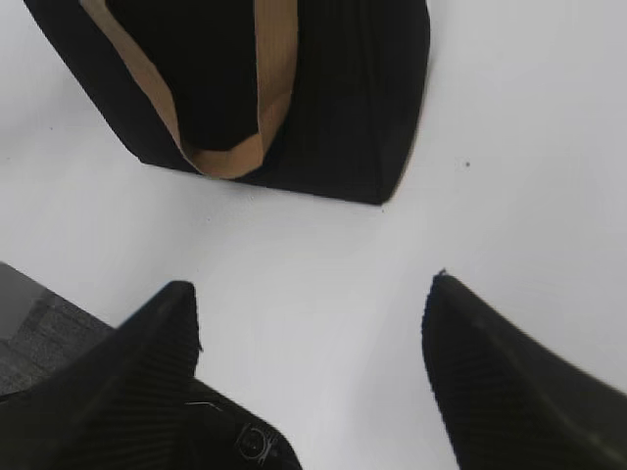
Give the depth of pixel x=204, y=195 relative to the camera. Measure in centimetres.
43.1cm
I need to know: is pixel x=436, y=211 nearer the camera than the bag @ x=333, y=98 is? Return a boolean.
false
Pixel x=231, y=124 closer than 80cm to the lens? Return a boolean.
true
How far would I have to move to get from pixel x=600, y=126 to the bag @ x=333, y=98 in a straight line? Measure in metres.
0.225m
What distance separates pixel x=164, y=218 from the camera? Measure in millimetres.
431mm
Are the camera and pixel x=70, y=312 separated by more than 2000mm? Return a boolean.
false
